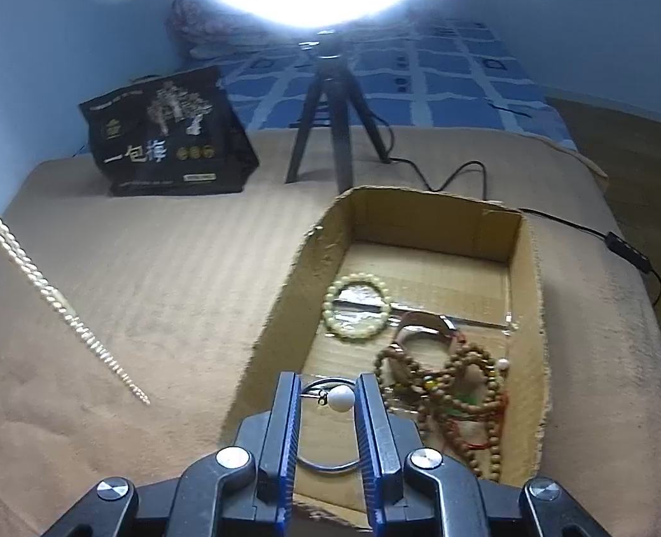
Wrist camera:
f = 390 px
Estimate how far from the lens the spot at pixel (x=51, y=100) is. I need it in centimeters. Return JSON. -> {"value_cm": 64.0}
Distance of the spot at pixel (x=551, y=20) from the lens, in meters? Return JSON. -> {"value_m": 1.175}
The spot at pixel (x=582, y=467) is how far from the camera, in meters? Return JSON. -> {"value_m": 0.211}
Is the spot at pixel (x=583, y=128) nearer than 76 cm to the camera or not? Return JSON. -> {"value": false}
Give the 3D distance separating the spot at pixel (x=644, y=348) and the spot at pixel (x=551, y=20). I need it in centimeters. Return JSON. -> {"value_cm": 154.7}
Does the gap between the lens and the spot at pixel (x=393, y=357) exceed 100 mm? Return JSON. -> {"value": true}
